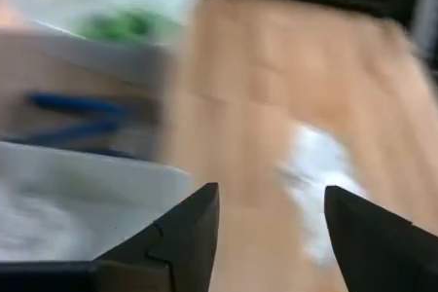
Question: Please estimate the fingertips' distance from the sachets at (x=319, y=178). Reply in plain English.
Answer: The gap from the gripper tips to the sachets at (x=319, y=178) is around 27.9 centimeters.

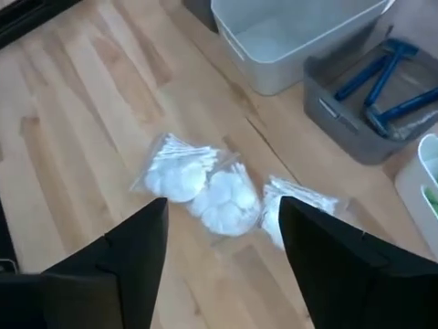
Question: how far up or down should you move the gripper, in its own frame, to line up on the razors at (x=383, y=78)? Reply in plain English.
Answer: On the wrist cam picture, the razors at (x=383, y=78) is away from where the fingers aim, vertically, by 2.5 centimeters up.

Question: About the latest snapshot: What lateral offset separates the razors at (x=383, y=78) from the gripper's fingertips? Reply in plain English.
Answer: The sideways correction needed to align the end effector with the razors at (x=383, y=78) is 21.4 centimeters to the right.

